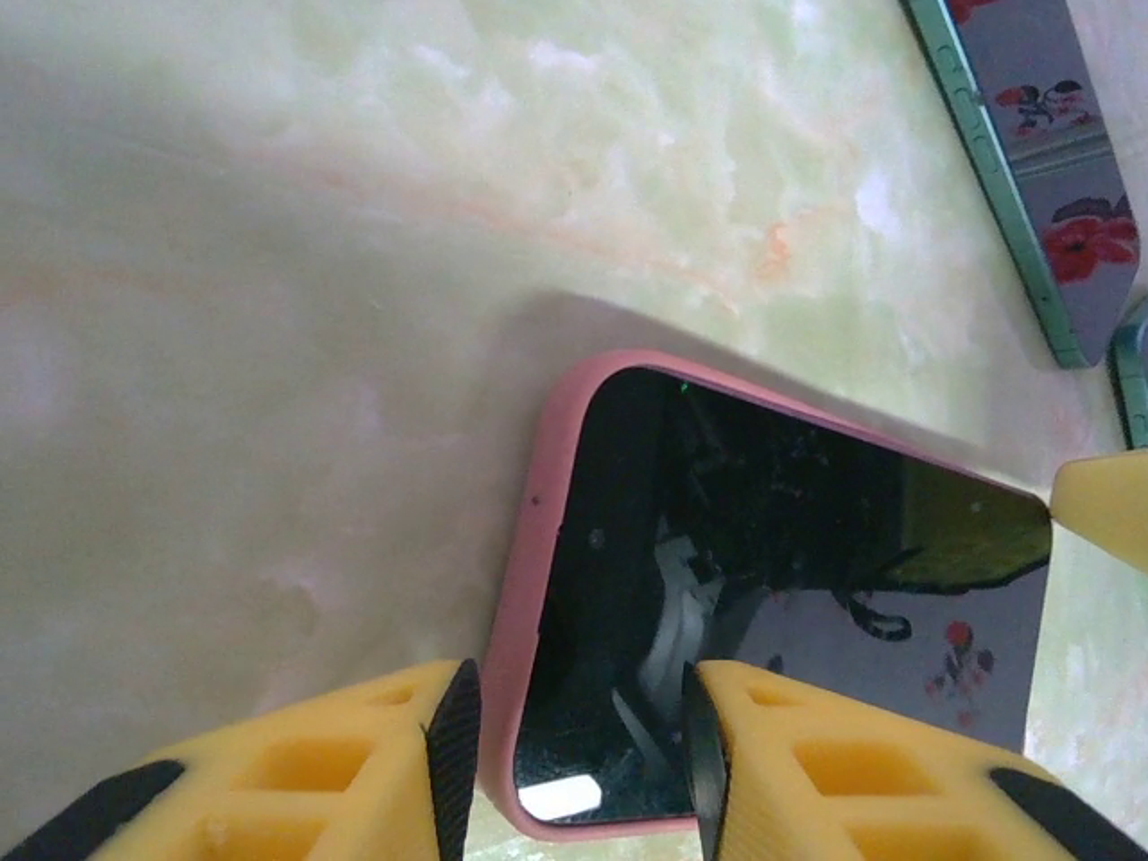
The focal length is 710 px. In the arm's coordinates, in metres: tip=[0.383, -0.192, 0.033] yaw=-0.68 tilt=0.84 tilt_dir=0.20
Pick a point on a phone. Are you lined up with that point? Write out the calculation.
Phone: at (718, 539)
Going straight down, the gripper lands at: (556, 642)
Gap right in the image: about 0.031 m
Gap up in the image: about 0.014 m
Image right, in the arm's axes = (cos(yaw), sin(yaw)) = (cos(-0.68), sin(-0.68)) = (0.778, -0.629)
Image up, in the arm's axes = (-sin(yaw), cos(yaw)) = (0.629, 0.778)
Move = gap right * image right + gap up * image up = 0.031 * (0.778, -0.629) + 0.014 * (0.629, 0.778) = (0.033, -0.009) m
Target = tip + move = (0.383, -0.192) + (0.033, -0.009) = (0.416, -0.201) m
Length of the move = sqrt(0.033^2 + (-0.009)^2) = 0.034 m
Lined up (within 0.02 m)? 0.034 >= 0.02, so no
